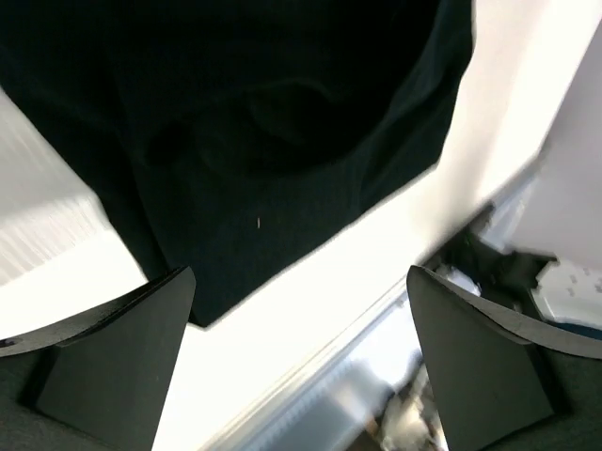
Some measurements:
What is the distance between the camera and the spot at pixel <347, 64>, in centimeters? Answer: 17.7 cm
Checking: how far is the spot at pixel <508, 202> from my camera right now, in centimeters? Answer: 68.8 cm
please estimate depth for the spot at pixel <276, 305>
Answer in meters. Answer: 0.309 m
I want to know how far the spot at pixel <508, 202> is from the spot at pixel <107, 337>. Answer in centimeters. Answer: 74.5 cm
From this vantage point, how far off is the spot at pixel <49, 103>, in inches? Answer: 4.6 in
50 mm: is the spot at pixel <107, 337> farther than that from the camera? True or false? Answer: True
